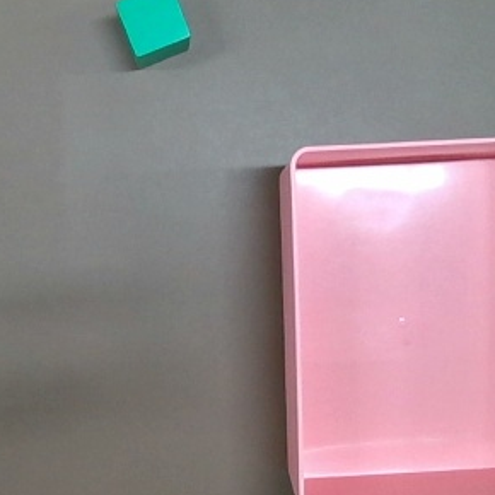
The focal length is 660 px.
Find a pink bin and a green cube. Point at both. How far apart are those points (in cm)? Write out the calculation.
Pink bin: at (441, 258), depth ≈ 61.3 cm
Green cube: at (152, 19), depth ≈ 54.2 cm
Gap in the image plane ≈ 33.0 cm
Depth gap = 61.3 − 54.2 = 7.1 cm
Total distance = √(gap in the image plane² + depth gap²) = √(33.0² + 7.1²) = 33.8 cm
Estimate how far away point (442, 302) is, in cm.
61.9
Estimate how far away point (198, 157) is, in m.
0.605
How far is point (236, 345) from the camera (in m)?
0.629
